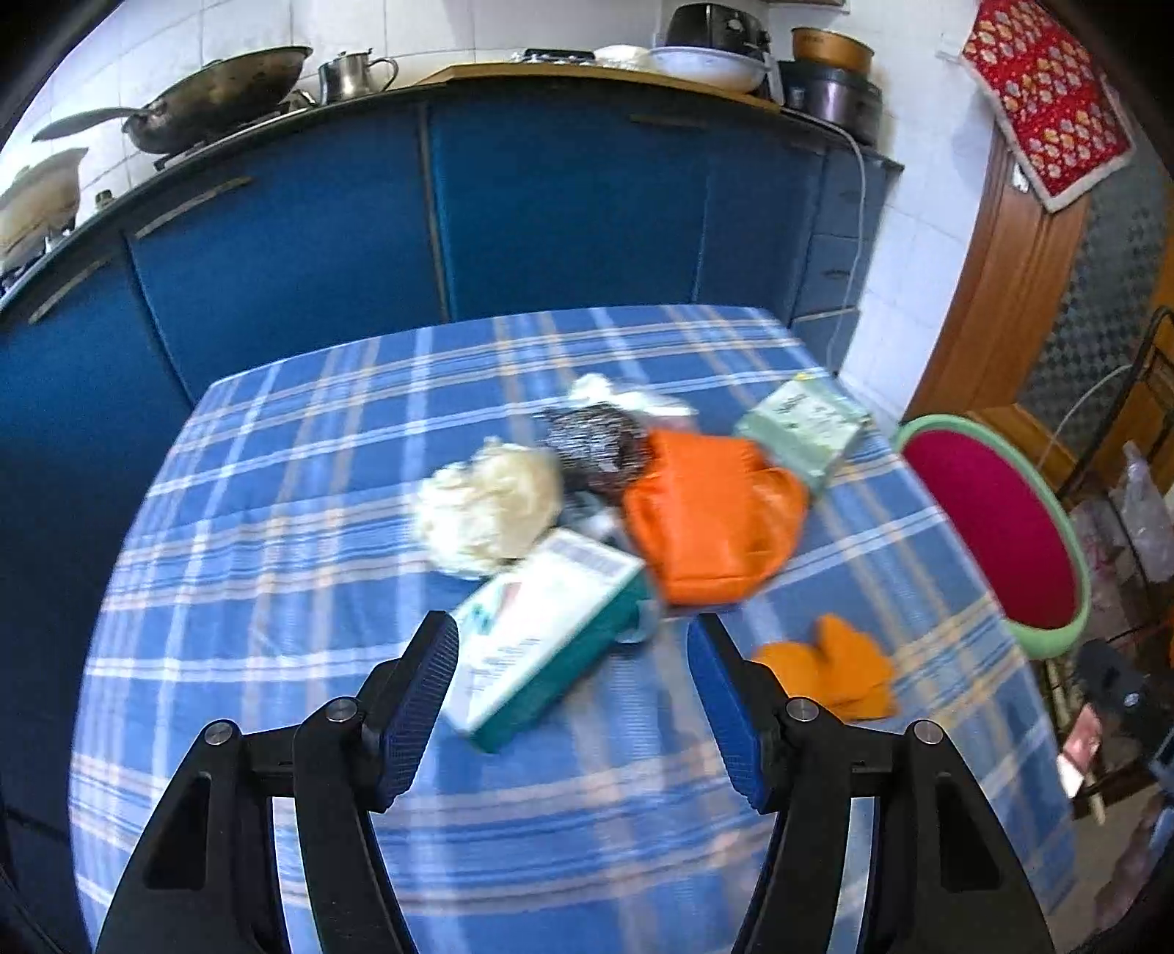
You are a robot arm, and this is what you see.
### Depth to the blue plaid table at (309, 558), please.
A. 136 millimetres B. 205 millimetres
B

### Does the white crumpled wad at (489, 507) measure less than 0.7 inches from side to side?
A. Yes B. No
B

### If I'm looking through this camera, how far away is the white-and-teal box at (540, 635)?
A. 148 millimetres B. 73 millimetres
A

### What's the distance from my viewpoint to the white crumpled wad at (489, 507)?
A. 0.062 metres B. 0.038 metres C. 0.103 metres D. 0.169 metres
D

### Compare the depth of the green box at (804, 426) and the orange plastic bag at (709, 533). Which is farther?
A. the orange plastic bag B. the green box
B

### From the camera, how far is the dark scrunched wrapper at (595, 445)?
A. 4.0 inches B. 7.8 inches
B

